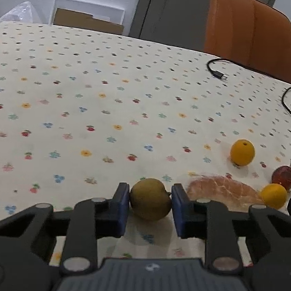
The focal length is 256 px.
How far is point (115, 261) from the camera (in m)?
0.06
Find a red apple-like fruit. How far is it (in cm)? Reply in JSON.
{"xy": [283, 177], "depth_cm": 22.2}
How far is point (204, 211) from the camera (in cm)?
10.5
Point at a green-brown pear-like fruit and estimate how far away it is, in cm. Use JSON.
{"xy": [150, 198], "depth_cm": 13.7}
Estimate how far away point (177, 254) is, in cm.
14.8
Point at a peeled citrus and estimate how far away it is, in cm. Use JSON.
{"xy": [223, 192], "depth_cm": 17.9}
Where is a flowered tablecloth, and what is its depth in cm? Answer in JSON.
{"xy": [51, 113], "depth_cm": 21.9}
